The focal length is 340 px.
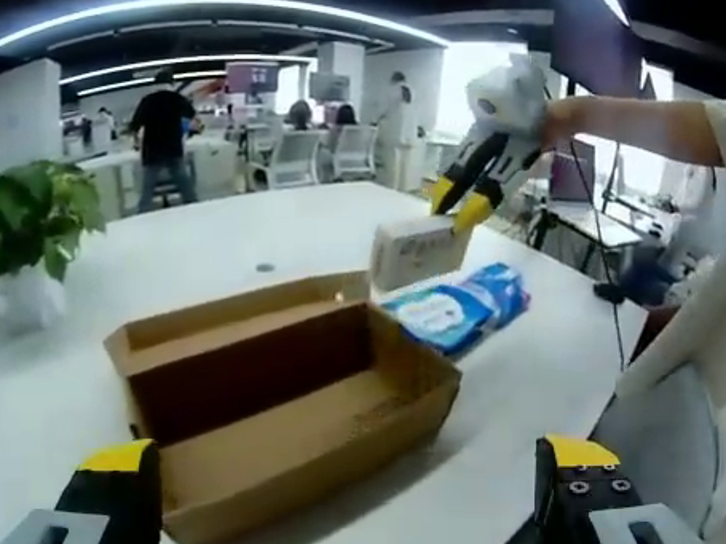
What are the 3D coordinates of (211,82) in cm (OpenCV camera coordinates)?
(-281.1, -367.4, 521.7)

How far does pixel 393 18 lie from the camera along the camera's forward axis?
4.111m

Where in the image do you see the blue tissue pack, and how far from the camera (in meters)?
[461,305], 0.514 meters

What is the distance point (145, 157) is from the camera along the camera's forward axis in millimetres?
2229

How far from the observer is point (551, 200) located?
89.9 centimetres

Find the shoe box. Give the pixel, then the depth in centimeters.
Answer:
(289, 404), 35.8 centimeters

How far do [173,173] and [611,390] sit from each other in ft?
9.996

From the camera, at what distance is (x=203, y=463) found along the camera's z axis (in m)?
0.269

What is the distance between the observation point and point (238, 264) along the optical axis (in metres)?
0.660

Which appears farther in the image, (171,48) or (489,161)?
(171,48)

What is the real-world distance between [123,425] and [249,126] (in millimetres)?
3356

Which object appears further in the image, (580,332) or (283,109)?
(283,109)

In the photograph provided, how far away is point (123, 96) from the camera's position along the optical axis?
4.629m

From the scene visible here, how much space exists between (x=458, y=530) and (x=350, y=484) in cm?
11.4

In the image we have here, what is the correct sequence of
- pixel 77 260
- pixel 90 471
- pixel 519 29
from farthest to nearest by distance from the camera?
pixel 519 29
pixel 77 260
pixel 90 471

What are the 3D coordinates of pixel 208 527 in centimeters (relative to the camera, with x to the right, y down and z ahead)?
(-11.3, 18.6, 17.5)

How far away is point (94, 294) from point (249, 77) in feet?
10.380

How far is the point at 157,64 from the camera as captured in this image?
4.720 meters

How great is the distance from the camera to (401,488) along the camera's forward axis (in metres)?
0.273
